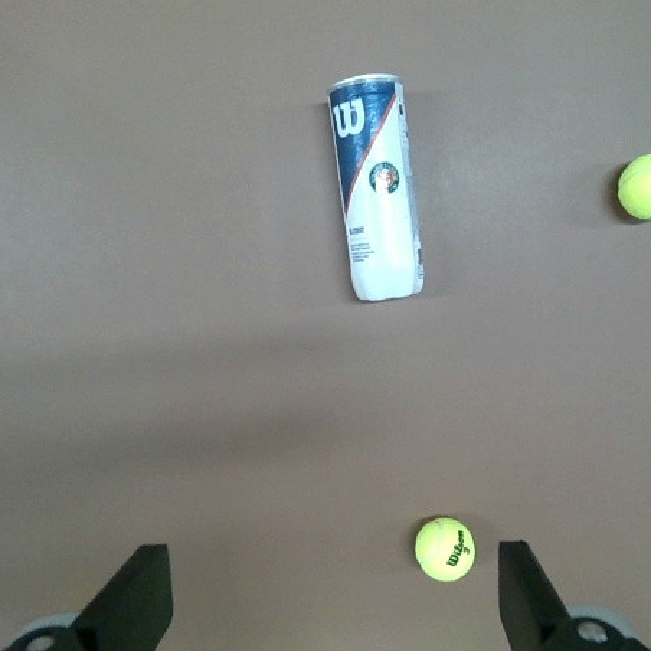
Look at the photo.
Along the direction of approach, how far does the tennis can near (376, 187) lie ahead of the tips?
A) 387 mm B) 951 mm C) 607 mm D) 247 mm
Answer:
A
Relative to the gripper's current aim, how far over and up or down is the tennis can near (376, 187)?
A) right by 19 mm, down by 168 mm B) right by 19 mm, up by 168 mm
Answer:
B
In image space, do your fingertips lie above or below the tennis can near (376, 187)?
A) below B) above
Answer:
A
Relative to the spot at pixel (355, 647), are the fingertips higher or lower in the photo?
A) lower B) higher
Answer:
B
